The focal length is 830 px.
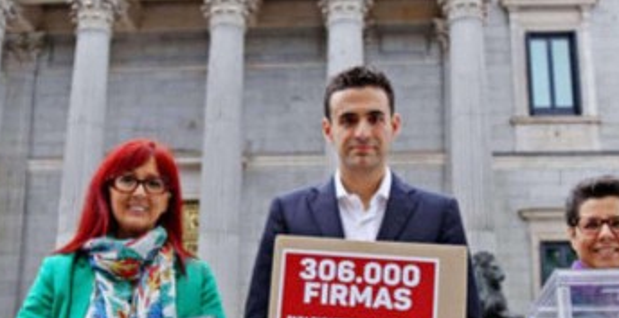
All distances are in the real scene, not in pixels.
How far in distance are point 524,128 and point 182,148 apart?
10061 mm

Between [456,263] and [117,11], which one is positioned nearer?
[456,263]

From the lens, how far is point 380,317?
278cm

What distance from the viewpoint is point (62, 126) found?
1013 inches

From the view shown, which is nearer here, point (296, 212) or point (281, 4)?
point (296, 212)

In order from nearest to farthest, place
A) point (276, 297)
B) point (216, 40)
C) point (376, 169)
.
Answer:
point (276, 297) → point (376, 169) → point (216, 40)

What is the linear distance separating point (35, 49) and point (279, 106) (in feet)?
26.1

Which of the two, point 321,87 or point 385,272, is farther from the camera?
point 321,87

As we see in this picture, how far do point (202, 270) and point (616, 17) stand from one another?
24.0m

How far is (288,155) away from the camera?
81.1ft

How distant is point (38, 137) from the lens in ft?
84.1

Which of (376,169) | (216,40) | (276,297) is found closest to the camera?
(276,297)

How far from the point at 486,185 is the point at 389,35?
6710 millimetres

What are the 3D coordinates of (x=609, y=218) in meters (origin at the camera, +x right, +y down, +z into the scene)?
(1.27, 0.26, 3.56)

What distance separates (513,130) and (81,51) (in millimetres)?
12324

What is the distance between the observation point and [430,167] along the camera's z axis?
2434cm

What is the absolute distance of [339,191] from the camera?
11.3 ft

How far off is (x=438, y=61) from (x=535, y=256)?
640 centimetres

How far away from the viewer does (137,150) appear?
11.2 feet

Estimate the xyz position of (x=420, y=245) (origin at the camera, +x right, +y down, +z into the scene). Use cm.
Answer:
(38, 30, 287)

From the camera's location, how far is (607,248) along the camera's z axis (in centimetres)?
353

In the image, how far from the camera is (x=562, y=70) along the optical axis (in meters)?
24.9

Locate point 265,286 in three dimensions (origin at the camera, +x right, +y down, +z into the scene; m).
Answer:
(-0.17, 0.50, 3.24)
